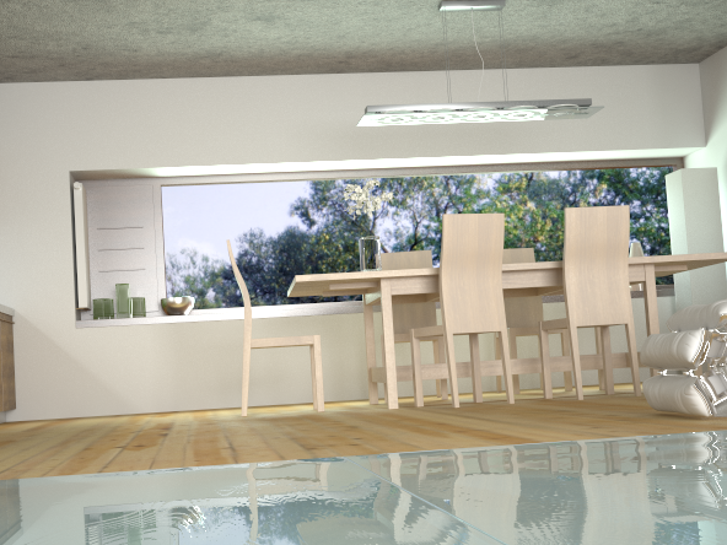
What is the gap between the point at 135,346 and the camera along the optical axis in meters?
7.79

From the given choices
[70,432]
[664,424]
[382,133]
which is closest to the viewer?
[664,424]

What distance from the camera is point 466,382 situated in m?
8.15

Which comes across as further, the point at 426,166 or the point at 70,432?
the point at 426,166

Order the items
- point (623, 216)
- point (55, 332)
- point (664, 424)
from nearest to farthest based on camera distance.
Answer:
point (664, 424)
point (623, 216)
point (55, 332)

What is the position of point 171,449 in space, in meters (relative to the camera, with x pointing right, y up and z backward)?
(-0.65, -0.60, -3.67)

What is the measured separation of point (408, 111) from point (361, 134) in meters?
1.64

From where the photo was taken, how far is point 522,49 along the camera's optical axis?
26.0 feet

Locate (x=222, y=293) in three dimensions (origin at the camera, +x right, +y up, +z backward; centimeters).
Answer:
(-109, -17, -836)

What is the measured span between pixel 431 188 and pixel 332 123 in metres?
1.03

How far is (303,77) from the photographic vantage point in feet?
26.8

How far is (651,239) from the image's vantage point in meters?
8.94

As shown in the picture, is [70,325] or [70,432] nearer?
[70,432]

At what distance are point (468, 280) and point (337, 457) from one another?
2.97 meters

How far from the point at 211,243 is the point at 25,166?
151 cm

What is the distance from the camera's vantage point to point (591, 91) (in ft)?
28.0

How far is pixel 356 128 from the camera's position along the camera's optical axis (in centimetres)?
820

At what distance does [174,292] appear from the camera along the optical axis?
27.2 feet

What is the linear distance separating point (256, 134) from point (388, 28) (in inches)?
55.7

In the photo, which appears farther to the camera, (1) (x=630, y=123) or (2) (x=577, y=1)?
(1) (x=630, y=123)

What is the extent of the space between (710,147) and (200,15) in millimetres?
4171

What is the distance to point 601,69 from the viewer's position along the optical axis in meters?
8.55

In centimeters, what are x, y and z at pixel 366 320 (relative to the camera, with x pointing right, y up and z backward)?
(2, -31, -693)
